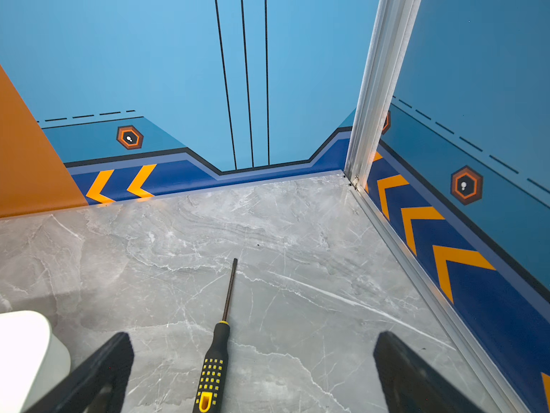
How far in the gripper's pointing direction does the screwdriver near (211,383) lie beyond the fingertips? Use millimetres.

77

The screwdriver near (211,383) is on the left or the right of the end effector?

left

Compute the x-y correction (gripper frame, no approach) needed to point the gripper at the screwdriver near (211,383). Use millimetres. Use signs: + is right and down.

(-44, 163)

